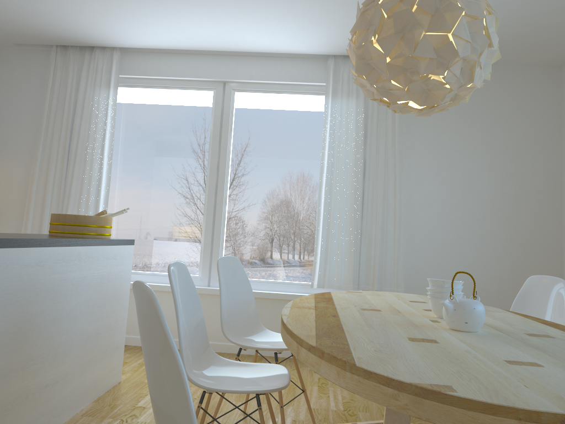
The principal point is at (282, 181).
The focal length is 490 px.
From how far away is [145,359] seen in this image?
1106mm

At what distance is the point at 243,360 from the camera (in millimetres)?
4048

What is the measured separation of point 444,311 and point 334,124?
9.28ft

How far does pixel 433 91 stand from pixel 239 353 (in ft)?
5.33

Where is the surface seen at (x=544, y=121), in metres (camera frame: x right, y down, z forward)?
(2.34, -0.53, 4.35)

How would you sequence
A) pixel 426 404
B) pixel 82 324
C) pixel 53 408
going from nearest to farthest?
pixel 426 404 < pixel 53 408 < pixel 82 324

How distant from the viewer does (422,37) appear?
1.86 m

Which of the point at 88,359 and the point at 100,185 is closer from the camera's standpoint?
the point at 88,359

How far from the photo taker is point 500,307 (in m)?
4.18

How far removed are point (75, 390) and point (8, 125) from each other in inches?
118

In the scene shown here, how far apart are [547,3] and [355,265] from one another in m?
2.41

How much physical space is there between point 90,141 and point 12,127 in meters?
0.83

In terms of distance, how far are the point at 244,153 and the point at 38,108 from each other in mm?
2018

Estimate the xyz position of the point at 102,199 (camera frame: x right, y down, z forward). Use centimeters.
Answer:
(-164, 16, 445)

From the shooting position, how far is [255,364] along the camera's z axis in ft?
6.93

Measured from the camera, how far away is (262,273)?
14.5ft

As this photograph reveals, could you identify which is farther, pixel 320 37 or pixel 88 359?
pixel 320 37

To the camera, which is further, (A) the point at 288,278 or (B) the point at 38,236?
(A) the point at 288,278

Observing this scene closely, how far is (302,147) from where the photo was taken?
179 inches

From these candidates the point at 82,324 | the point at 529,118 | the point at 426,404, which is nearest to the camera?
the point at 426,404

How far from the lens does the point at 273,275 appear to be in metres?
4.42

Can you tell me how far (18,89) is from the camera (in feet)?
15.4

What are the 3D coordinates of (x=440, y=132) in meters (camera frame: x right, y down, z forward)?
(1.42, -0.44, 4.39)
